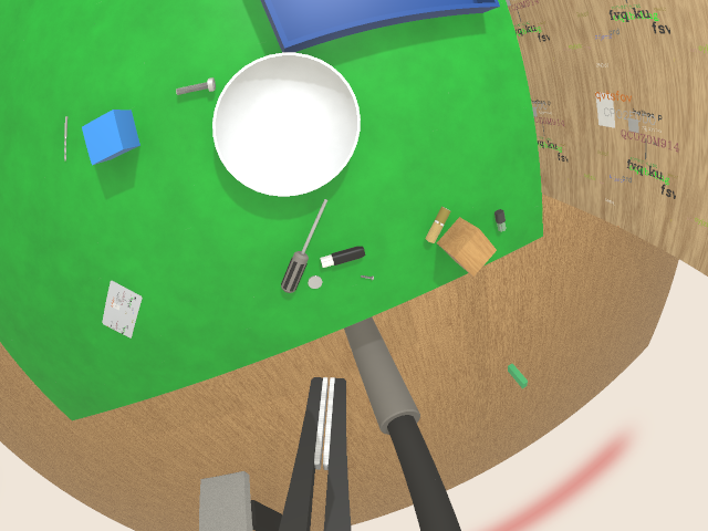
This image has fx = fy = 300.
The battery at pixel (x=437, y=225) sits 39cm from the camera.
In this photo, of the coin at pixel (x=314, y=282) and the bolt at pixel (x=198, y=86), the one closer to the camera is the bolt.
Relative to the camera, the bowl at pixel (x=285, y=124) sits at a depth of 30cm.
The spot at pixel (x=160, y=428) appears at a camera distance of 158cm.
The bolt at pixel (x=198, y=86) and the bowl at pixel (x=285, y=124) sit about 11cm from each other.
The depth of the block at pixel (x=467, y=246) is 37cm.
